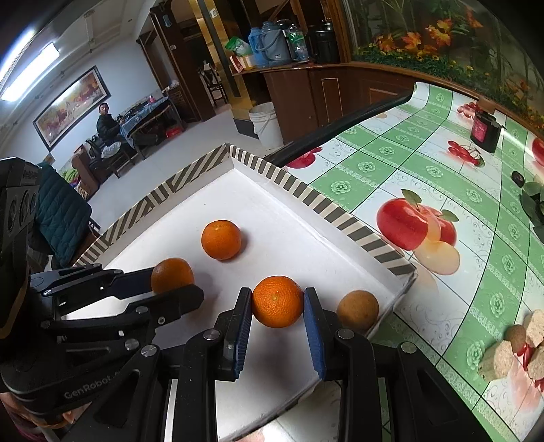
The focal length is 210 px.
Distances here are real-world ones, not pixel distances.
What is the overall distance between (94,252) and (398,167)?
367mm

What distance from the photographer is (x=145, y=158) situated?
9.269 feet

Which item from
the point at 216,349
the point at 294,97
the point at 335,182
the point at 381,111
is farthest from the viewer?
the point at 294,97

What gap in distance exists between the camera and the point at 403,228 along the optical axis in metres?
0.159

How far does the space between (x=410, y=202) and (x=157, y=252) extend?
259 millimetres

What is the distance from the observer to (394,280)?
0.118 metres

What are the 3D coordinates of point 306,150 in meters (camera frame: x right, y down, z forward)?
(0.042, -0.118, 0.250)

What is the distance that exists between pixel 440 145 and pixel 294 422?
36.6 centimetres

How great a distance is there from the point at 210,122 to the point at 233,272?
3447 millimetres

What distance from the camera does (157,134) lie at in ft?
9.548

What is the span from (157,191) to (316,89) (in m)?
1.286

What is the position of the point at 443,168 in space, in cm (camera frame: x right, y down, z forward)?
(21.1, -9.1, 18.5)

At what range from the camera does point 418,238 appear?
0.149m

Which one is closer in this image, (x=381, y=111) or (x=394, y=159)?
(x=394, y=159)

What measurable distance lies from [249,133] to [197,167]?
2123 millimetres

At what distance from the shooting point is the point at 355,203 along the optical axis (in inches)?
7.42

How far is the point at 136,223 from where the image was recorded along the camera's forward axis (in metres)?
0.200

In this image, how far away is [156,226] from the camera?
0.214m

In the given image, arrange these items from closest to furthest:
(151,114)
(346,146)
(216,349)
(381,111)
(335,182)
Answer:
(216,349) → (335,182) → (346,146) → (381,111) → (151,114)

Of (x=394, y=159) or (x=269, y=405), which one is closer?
(x=269, y=405)

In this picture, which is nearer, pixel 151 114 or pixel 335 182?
pixel 335 182

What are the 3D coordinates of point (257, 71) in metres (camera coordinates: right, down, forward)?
(-0.119, -1.254, 1.166)

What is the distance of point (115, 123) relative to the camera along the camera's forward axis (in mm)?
2424
